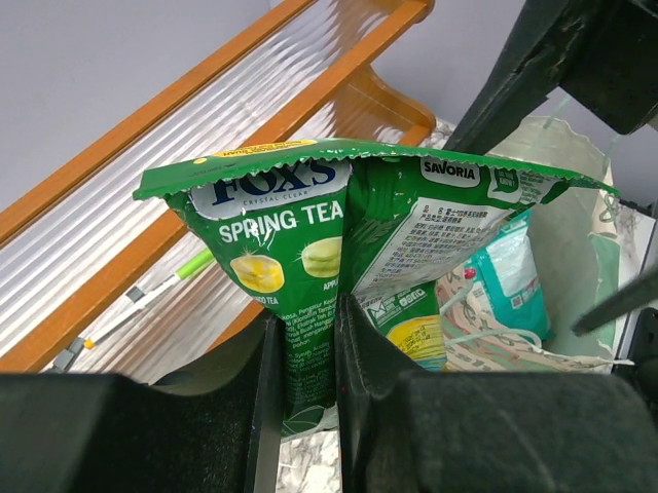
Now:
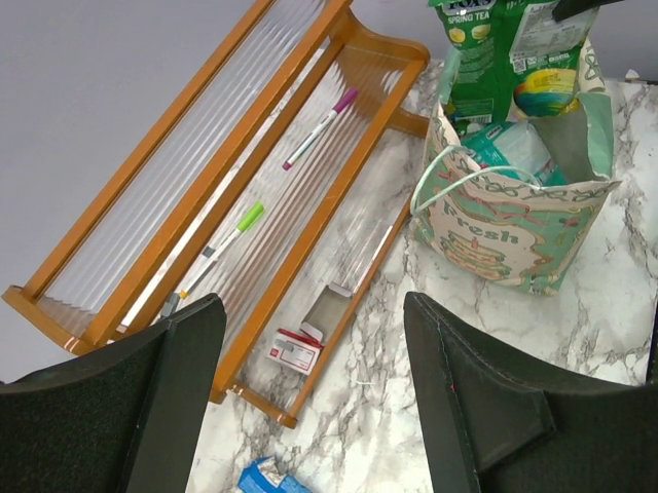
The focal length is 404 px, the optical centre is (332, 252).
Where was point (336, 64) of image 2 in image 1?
[333, 101]
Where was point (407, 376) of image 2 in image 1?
[333, 466]
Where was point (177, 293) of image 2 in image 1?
[81, 339]
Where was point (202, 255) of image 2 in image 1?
[124, 296]
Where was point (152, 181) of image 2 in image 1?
[76, 220]
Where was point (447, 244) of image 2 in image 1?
hidden
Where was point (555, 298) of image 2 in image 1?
hidden
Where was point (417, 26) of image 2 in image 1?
[421, 75]
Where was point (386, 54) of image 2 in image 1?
[388, 108]
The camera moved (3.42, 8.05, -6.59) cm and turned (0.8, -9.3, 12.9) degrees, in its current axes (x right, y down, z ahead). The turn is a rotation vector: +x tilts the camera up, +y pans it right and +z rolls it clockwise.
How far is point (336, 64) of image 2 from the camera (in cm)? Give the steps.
Same point in image 1: (333, 101)
Lens distortion: small
Corrected for the turn = (333, 101) rotated by (-0.8, 9.3, -12.9) degrees = (365, 103)
Shift in y = 103 − 64 = 39 px
Pixels from centre = 103 − 252 = -149 px
Depth = (focal length × move down − pixels from centre × move ahead) / shift = (404 × 8.05 − (-149) × (-6.59)) / 39 = (3252.2 − 981.91) / 39 = 2270.29 / 39 = 58.2 cm
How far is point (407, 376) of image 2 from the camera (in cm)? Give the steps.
Same point in image 1: (333, 466)
Lens distortion: small
Corrected for the turn = (333, 466) rotated by (-0.8, 9.3, -12.9) degrees = (449, 465)
Shift in y = 465 − 376 = 89 px
Pixels from centre = 465 − 252 = 213 px
Depth = (focal length × move down − pixels from centre × move ahead) / shift = (404 × 8.05 − 213 × (-6.59)) / 89 = (3252.2 − (-1403.67)) / 89 = 4655.87 / 89 = 52.3 cm
